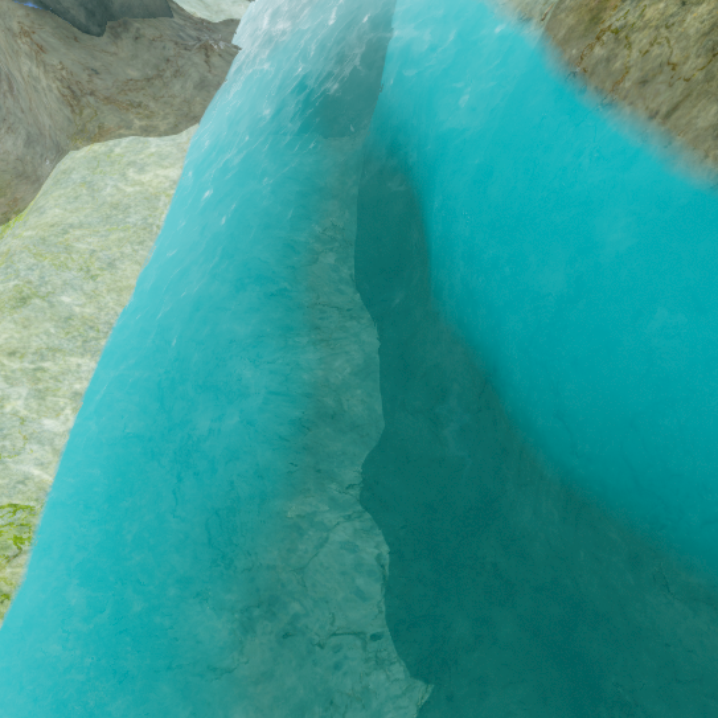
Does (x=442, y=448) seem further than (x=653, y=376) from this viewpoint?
Yes

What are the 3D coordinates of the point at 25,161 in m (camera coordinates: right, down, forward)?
(-19.89, -11.77, 23.51)

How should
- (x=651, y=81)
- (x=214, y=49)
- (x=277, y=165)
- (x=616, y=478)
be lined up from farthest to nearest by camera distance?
(x=214, y=49)
(x=277, y=165)
(x=616, y=478)
(x=651, y=81)

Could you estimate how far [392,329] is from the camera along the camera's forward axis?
1561 cm

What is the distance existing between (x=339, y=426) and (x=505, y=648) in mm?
7631

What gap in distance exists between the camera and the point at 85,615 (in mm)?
11476

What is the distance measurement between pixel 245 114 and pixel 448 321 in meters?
17.5

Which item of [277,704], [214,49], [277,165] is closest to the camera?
[277,704]

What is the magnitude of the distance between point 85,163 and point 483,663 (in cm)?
2523

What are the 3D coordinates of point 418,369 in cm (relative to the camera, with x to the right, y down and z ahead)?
(195, 32, 1436)

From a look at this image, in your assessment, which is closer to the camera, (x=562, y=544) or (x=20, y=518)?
(x=562, y=544)

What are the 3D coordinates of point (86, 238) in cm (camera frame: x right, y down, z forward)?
(-1128, -500, 1662)

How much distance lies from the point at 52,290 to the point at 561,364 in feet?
57.1

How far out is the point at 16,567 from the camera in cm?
1153

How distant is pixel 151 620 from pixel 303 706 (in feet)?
15.0

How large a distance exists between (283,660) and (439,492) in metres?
6.55

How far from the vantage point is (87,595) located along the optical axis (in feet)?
38.4

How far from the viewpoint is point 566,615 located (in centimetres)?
1194

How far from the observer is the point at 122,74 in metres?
21.7

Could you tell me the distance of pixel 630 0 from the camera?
7.06 meters

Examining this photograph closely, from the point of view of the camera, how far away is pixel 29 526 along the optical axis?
1215 cm

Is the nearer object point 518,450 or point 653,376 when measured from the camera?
point 653,376

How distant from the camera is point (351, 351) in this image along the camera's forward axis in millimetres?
15418
